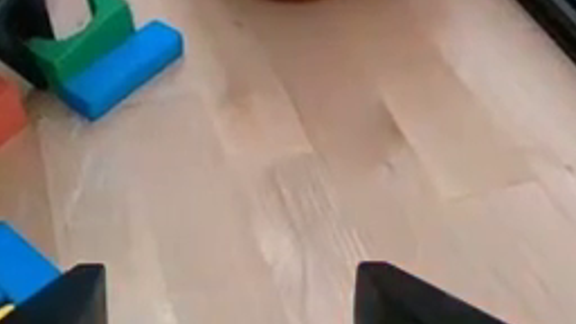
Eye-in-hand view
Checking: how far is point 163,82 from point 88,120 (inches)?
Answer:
Roughly 2.0 in
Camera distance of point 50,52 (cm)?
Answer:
Roughly 39.0 cm
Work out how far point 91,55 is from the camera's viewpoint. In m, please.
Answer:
Roughly 0.405 m
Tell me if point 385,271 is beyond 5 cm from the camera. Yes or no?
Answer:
Yes
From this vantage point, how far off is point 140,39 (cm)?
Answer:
Roughly 41.9 cm
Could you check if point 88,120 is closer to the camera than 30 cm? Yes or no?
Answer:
No
